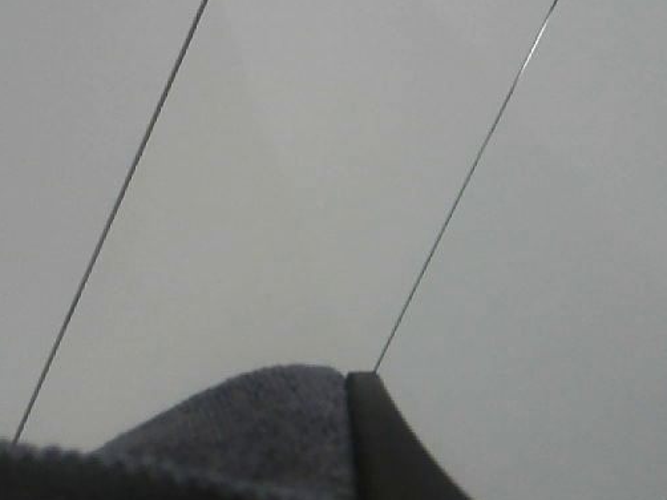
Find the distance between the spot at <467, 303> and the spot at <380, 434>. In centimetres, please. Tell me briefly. Approximately 66.0 centimeters.
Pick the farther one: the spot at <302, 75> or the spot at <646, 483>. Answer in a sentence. The spot at <646, 483> is more distant.
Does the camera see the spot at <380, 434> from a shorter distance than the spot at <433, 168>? yes
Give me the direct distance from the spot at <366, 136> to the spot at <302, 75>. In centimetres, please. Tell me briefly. roughly 8.9 centimeters
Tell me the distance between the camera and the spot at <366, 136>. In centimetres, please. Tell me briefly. Roughly 68.3 centimeters.
